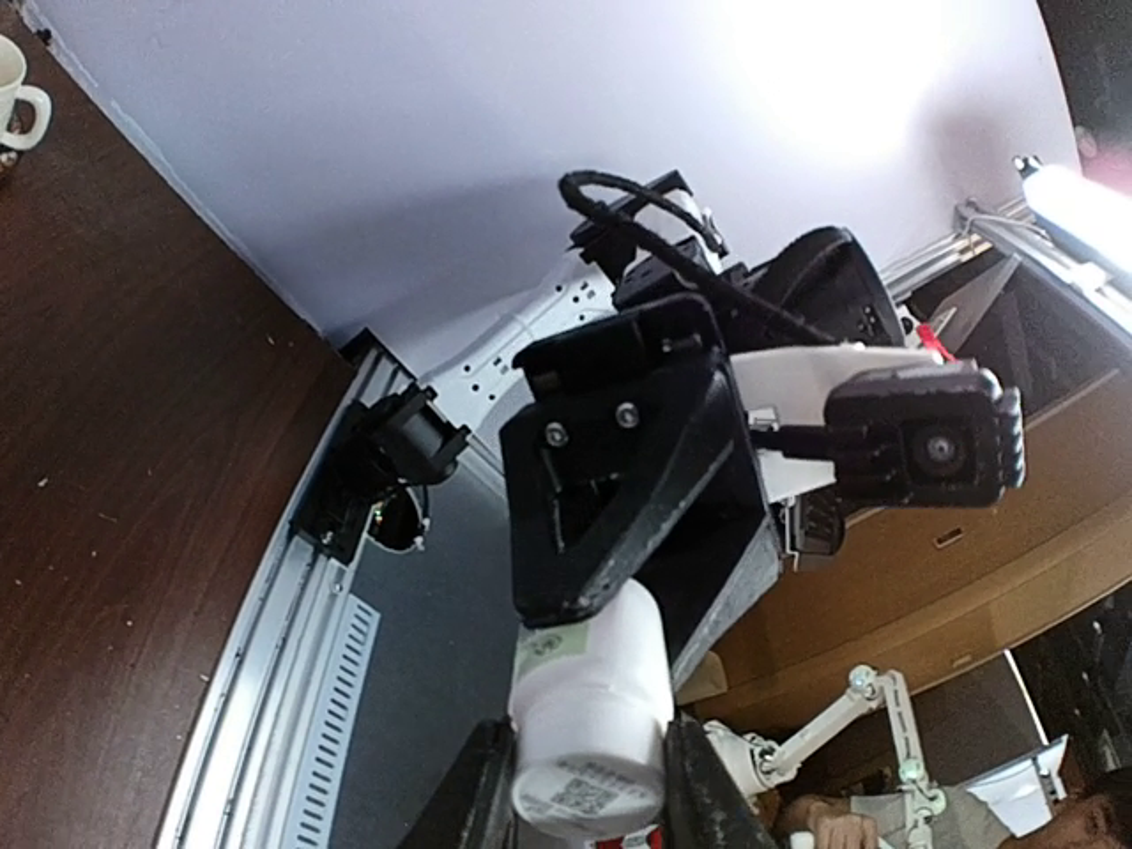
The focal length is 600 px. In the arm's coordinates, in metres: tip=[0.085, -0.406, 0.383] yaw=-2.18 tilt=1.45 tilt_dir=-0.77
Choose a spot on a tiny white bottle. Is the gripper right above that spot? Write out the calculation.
Tiny white bottle: pixel (591, 688)
Where the gripper would land: (101, 828)
Offset right in the picture: about -0.010 m, ignoring height (the point only appears right of the landing spot because of the viewpoint)
Offset up in the picture: about 0.007 m
Picture right, in the arm's axes = (cos(yaw), sin(yaw)) = (cos(-2.18), sin(-2.18)) = (-0.572, -0.820)
Picture up, in the arm's axes = (-sin(yaw), cos(yaw)) = (0.820, -0.572)
Move = offset right * picture right + offset up * picture up = -0.010 * (-0.572, -0.820) + 0.007 * (0.820, -0.572) = (0.011, 0.004) m
New position = tip + move = (0.085, -0.406) + (0.011, 0.004) = (0.096, -0.402) m
Distance to move = sqrt(0.011^2 + 0.004^2) = 0.012 m
Lined up (within 0.02 m)? 0.012 < 0.02, so yes
